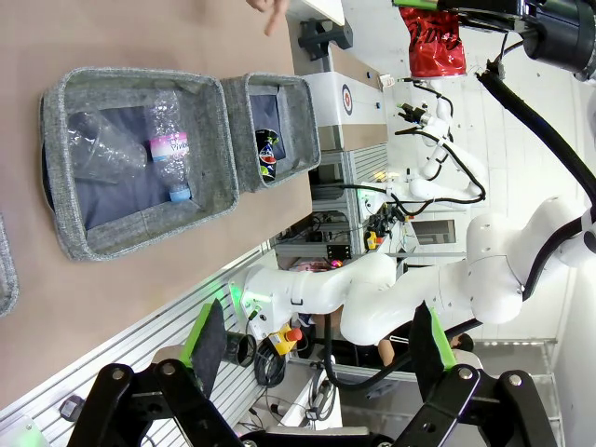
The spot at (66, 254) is 0.000 meters above the table.
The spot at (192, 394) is 0.358 meters above the table.
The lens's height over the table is 0.424 meters.
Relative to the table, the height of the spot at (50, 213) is 0.000 meters.
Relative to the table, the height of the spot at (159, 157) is 0.044 meters.
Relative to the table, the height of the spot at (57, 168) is 0.052 meters.
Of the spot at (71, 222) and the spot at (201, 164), the spot at (71, 222) is higher.
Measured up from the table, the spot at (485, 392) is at 0.437 meters.
